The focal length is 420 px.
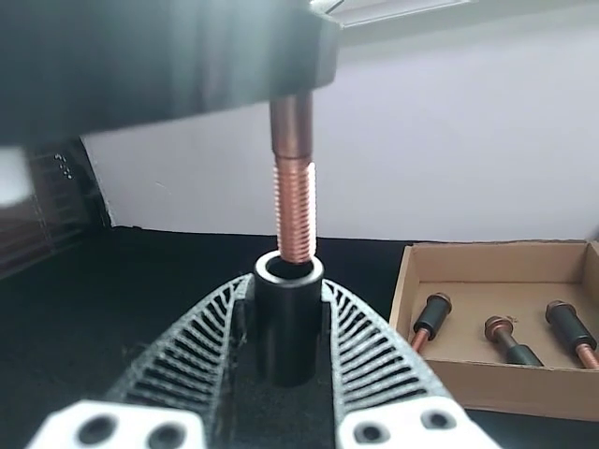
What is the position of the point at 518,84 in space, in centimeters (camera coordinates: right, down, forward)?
(20.0, -12.1, 38.5)

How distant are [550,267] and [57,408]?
41.9cm

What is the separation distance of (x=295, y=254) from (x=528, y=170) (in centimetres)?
37.1

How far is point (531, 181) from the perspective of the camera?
412 millimetres

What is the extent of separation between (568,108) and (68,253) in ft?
2.263

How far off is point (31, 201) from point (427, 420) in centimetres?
72.1

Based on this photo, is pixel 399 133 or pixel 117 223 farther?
pixel 117 223

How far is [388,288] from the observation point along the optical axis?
1.343 feet

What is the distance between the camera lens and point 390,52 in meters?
0.425

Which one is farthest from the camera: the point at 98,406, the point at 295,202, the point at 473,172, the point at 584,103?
the point at 473,172

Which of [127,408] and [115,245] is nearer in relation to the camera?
[127,408]

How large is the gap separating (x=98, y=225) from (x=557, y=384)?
0.703 meters

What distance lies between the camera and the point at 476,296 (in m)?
0.370

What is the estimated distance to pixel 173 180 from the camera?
636mm

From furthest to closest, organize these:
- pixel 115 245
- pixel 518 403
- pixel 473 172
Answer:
pixel 115 245 > pixel 473 172 > pixel 518 403

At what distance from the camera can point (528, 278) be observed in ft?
1.216

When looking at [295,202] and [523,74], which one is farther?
[523,74]

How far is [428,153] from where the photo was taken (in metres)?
0.447

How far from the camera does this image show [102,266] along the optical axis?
603mm

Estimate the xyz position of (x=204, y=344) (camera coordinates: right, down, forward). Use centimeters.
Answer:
(-2.1, 2.9, 9.8)

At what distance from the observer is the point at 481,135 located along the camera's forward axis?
41.6 cm

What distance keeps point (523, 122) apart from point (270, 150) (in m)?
0.281

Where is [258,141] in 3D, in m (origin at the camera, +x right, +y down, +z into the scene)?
(-0.048, -0.098, 0.539)
